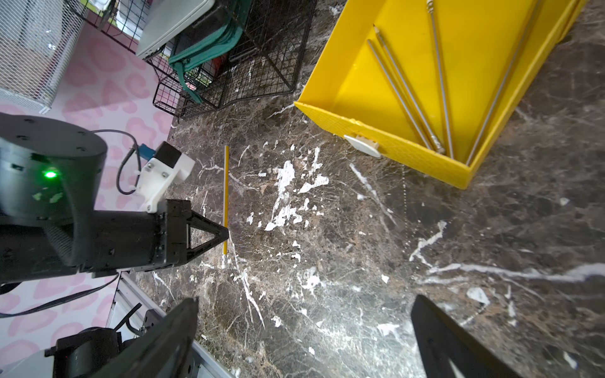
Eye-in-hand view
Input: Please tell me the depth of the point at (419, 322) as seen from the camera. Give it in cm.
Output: 8.8
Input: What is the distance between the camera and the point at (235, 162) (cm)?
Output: 40.0
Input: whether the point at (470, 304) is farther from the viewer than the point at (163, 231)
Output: No
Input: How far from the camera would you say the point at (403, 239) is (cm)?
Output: 21.3
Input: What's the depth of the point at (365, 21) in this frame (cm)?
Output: 26.6
